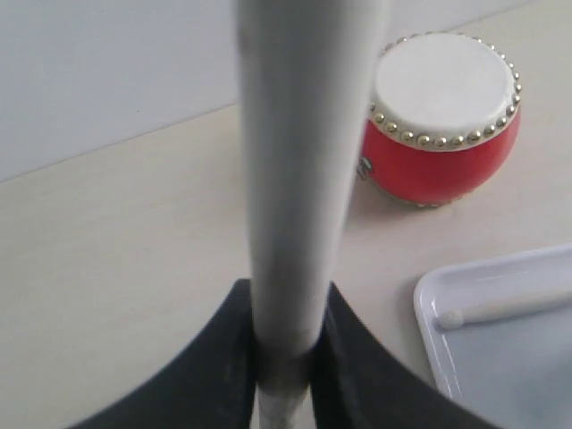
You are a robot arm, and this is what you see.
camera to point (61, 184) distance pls 49.7 cm
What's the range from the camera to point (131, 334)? 39.5 cm
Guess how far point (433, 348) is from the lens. 34.7 cm
